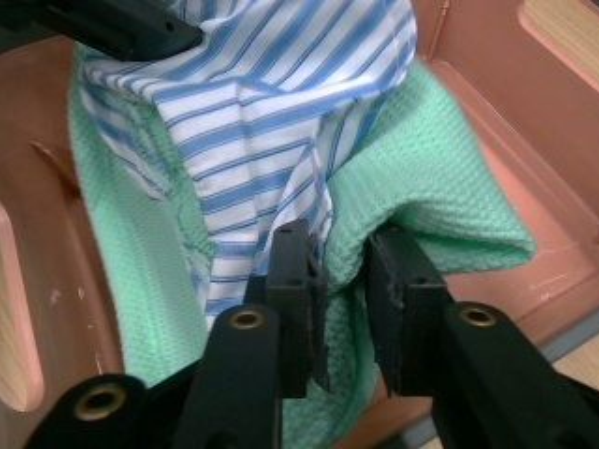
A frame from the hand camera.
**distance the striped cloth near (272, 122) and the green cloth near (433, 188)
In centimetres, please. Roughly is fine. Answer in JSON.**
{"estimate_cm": 5}

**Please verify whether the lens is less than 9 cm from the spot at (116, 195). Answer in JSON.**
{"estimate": false}

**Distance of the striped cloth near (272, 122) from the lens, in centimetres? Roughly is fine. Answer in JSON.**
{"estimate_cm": 11}

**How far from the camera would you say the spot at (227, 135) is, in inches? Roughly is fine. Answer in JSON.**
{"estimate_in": 4}

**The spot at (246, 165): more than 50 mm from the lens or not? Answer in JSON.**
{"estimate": true}

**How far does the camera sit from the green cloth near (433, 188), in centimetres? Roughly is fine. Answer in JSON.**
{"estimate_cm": 9}

